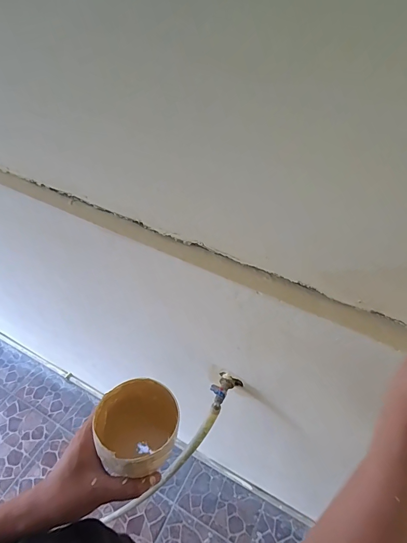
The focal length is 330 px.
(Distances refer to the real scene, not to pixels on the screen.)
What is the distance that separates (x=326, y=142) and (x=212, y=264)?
0.762 ft

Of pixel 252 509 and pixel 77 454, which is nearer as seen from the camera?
pixel 77 454

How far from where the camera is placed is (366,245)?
42.4 cm

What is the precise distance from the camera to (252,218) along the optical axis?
1.476ft

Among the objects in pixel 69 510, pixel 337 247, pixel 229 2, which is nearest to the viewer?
pixel 229 2

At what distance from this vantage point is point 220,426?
4.328 ft

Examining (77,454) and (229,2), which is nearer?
(229,2)

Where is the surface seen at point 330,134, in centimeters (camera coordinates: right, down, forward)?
(14.3, -15.4, 36.7)

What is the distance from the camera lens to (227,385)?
2.322 feet

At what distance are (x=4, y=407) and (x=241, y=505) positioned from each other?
1118 mm

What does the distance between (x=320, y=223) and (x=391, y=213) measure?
8.2 cm

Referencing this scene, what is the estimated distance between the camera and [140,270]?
1.409 m

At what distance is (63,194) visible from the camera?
620 mm

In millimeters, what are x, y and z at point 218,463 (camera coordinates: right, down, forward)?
(61, 765, 1299)

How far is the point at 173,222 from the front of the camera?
52.1cm

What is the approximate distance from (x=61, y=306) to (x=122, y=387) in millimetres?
1361

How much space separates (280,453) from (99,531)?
1.058 metres

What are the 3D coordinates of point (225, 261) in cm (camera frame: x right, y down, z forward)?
(3.5, -1.6, 51.6)

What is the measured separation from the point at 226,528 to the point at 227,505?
68 millimetres

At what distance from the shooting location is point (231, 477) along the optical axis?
127.5 centimetres

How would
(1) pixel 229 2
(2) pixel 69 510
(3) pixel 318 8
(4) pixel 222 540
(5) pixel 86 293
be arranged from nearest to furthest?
(1) pixel 229 2, (3) pixel 318 8, (2) pixel 69 510, (4) pixel 222 540, (5) pixel 86 293

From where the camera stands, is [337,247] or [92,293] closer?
[337,247]

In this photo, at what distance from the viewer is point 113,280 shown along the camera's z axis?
1456 millimetres
